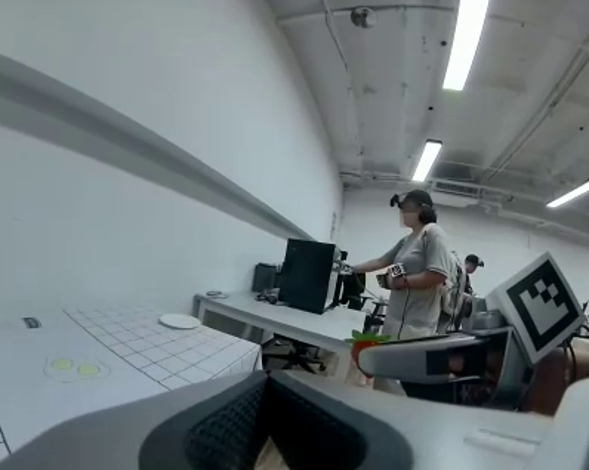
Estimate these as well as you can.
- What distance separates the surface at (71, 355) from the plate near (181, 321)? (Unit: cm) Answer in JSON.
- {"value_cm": 42.2}
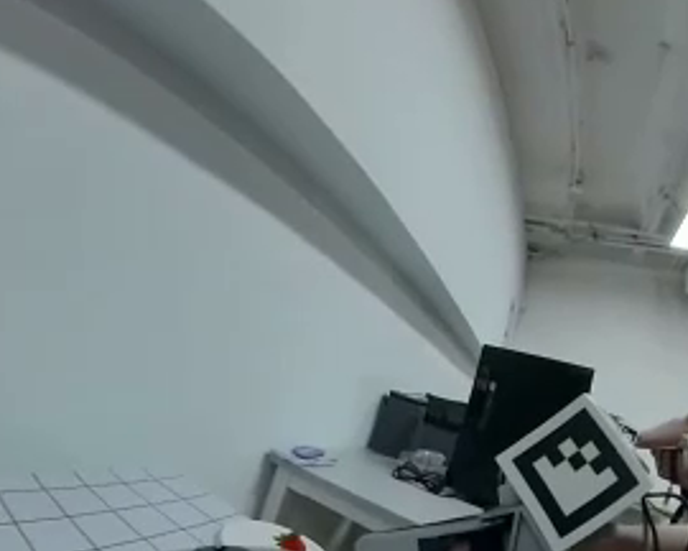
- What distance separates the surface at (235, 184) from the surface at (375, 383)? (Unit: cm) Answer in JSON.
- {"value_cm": 102.6}
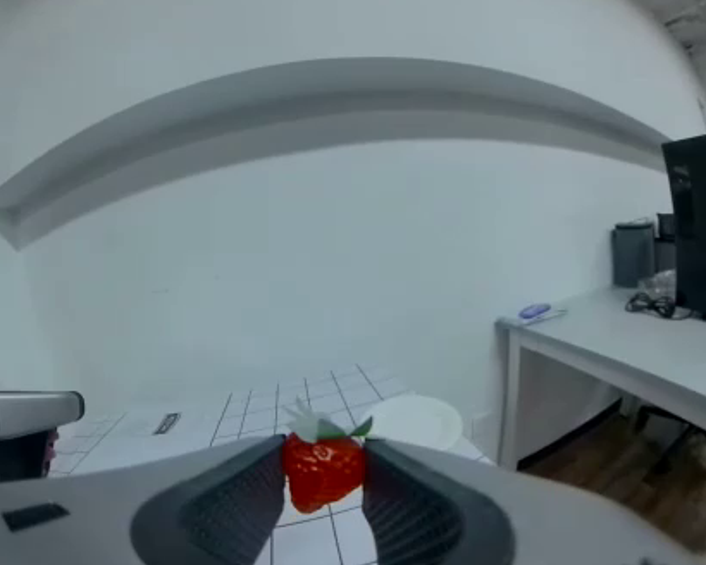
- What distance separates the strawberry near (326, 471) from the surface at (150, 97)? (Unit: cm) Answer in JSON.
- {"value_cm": 75.3}
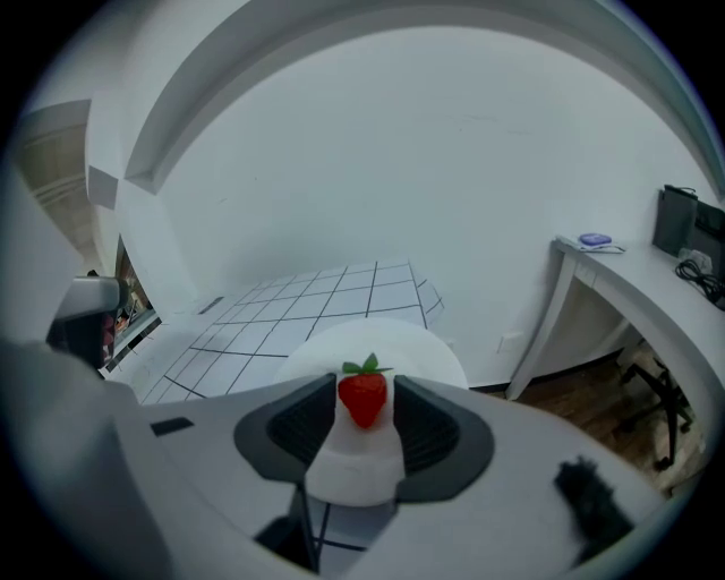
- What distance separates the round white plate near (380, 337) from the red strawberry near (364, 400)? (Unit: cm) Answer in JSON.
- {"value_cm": 7.2}
